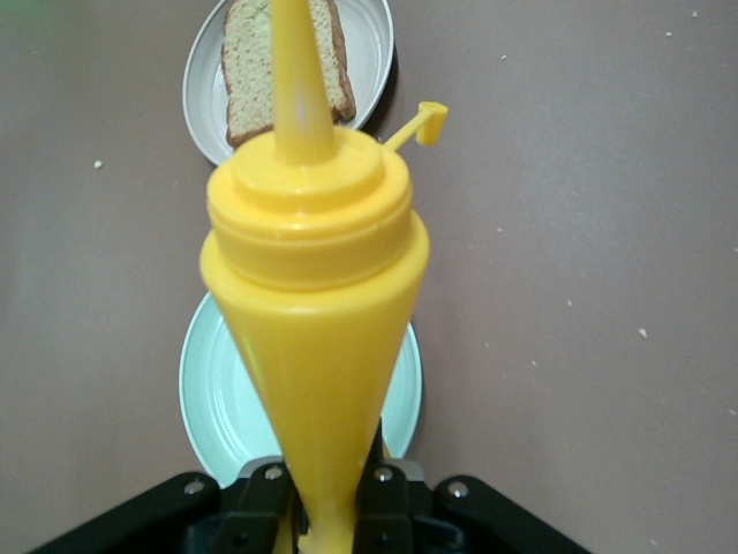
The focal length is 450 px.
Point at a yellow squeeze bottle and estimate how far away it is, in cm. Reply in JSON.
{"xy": [313, 266], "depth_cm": 6.0}
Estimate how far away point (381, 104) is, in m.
0.36
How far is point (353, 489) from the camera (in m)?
0.11
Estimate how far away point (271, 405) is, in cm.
7.8
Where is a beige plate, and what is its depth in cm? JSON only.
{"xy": [369, 47], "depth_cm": 36.1}
